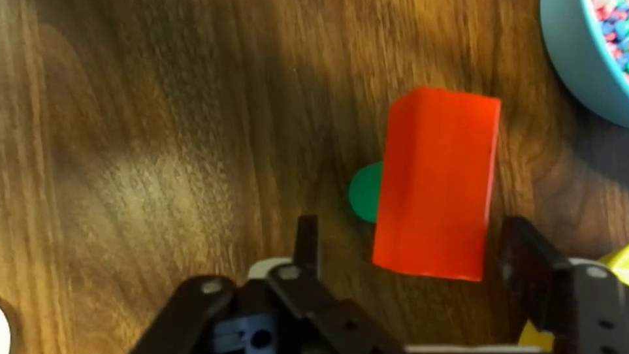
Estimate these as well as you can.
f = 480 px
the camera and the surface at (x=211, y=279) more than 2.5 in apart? yes
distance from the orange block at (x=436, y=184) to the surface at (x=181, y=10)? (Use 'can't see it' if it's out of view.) 5.9 in
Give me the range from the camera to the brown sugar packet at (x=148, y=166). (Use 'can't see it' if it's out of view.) can't see it
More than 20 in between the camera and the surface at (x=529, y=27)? no
